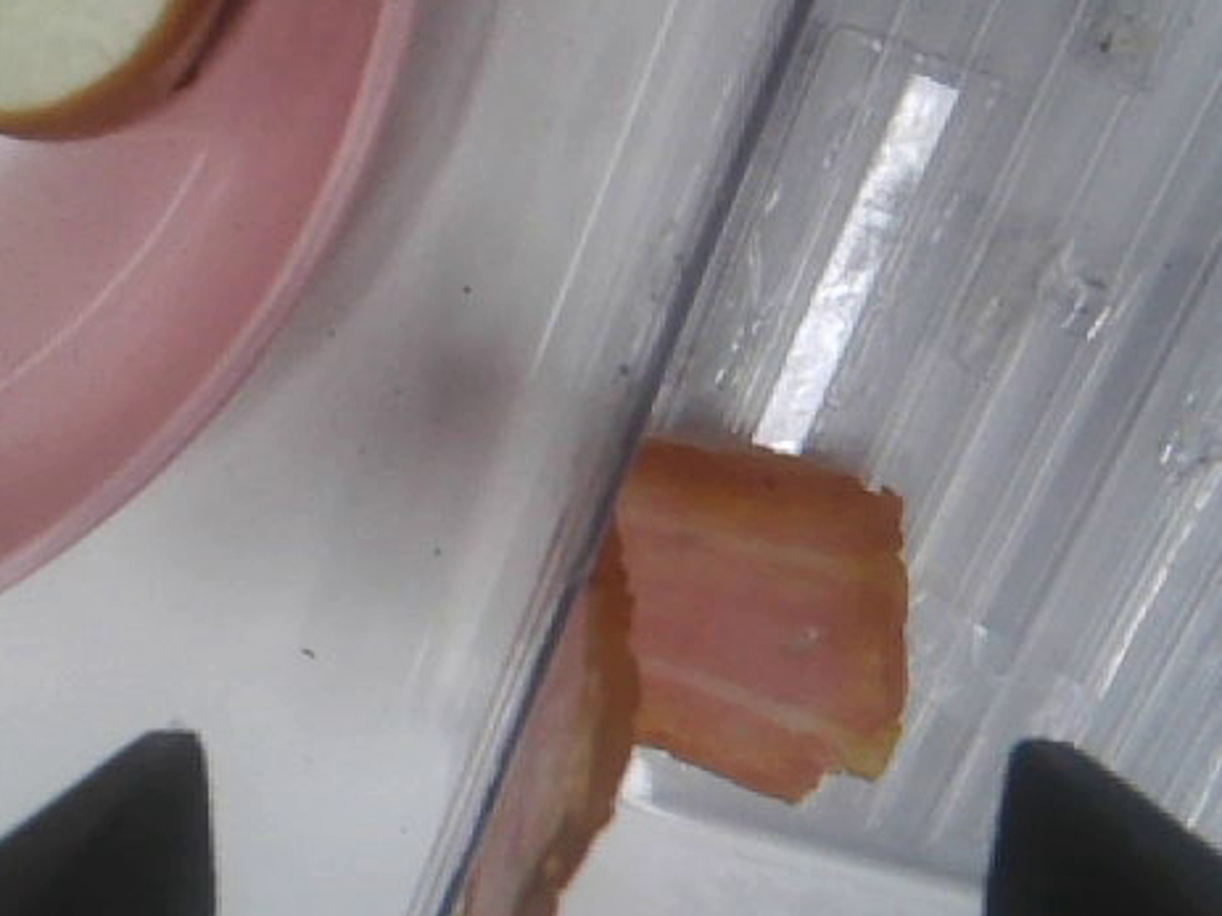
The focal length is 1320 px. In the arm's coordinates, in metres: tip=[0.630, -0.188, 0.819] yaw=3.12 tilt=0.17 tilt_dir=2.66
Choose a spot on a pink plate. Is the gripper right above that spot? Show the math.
Pink plate: at (9, 326)
Where the gripper would land: (527, 508)
Error right in the picture ≈ -0.061 m
Error up in the picture ≈ 0.030 m
Picture right, in the arm's axes = (cos(yaw), sin(yaw)) = (cos(3.12), sin(3.12)) = (-1.000, 0.022)
Picture up, in the arm's axes = (-sin(yaw), cos(yaw)) = (-0.022, -1.000)
Move = error right × picture right + error up × picture up = -0.061 × (-1.000, 0.022) + 0.030 × (-0.022, -1.000) = (0.060, -0.031) m
Goal = tip + move = (0.630, -0.188) + (0.060, -0.031) = (0.690, -0.219) m
Length of the move = √(0.060² + (-0.031)²) = 0.068 m
Lined up (within 0.02 m)? 0.068 ≥ 0.02, so no
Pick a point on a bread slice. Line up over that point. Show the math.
Bread slice: at (91, 22)
Where the gripper would land: (527, 508)
Error right in the picture ≈ -0.044 m
Error up in the picture ≈ 0.065 m
Picture right, in the arm's axes = (cos(yaw), sin(yaw)) = (cos(3.12), sin(3.12)) = (-1.000, 0.022)
Picture up, in the arm's axes = (-sin(yaw), cos(yaw)) = (-0.022, -1.000)
Move = error right × picture right + error up × picture up = -0.044 × (-1.000, 0.022) + 0.065 × (-0.022, -1.000) = (0.043, -0.066) m
Goal = tip + move = (0.630, -0.188) + (0.043, -0.066) = (0.673, -0.254) m
Length of the move = √(0.043² + (-0.066)²) = 0.079 m
Lined up already (within 0.02 m)? 0.079 ≥ 0.02, so no
